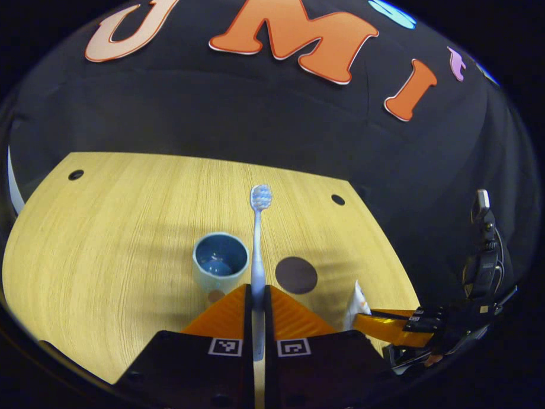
Q1. From where this photo was taken, how far away is point (x=208, y=251)?
A1. 28.7 centimetres

Q2. depth check: the empty cup at (x=220, y=262) vs the coaster at (x=296, y=274), which is farther
A2. the coaster

Q3. Please compute the straight-line distance between the coaster at (x=296, y=274) and the empty cup at (x=220, y=262).
A3. 15.6 centimetres

Q4. How much depth separates point (x=120, y=247) from point (x=243, y=72)?
A4. 8.7 centimetres

Q5. Determine whether point (x=213, y=168) or point (x=268, y=228) is closer to the camera.
A5. point (x=268, y=228)

Q6. Is point (x=304, y=261) less than 30 centimetres away from where the picture was taken?
A6. no

Q7. please estimate depth for point (x=132, y=130)
A7. 40.2 centimetres

Q8. So how far is point (x=120, y=247) from point (x=208, y=251)?
A8. 18.6 centimetres

